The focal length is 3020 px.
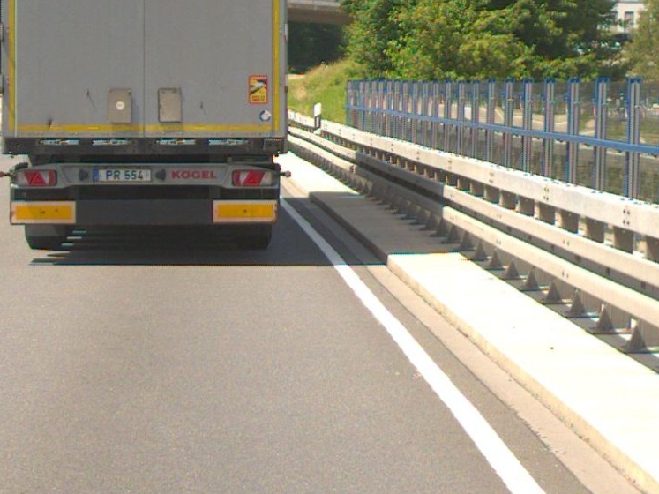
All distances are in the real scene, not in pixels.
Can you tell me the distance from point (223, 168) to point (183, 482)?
1428cm

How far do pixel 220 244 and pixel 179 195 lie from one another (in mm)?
694

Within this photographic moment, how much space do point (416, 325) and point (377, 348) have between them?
184cm

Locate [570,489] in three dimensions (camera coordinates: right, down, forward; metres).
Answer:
(0.96, 0.96, 12.11)

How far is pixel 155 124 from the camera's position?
26197mm

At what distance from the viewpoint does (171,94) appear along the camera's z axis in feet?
85.9

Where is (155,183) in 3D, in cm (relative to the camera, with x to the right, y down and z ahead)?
(-158, -57, 2745)

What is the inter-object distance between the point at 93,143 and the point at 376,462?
44.7ft

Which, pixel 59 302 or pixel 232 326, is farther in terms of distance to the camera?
pixel 59 302

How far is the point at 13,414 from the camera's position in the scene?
1467 centimetres

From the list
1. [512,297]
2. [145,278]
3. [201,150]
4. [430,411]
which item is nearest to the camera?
[430,411]

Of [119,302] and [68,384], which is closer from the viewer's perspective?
[68,384]

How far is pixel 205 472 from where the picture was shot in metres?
12.5

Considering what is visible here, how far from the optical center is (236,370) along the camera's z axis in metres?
17.0

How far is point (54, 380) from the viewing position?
16278 mm

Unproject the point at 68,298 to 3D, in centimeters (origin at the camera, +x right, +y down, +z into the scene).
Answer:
(-193, 38, 2229)

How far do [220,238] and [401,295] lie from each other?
24.1ft

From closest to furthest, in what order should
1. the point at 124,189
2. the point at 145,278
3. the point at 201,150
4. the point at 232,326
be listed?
the point at 232,326
the point at 145,278
the point at 124,189
the point at 201,150

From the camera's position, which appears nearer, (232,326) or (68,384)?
(68,384)

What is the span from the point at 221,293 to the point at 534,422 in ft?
28.6

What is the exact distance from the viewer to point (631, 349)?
57.2ft

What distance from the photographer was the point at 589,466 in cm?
1289

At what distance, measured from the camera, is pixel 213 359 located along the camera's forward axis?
1768 cm
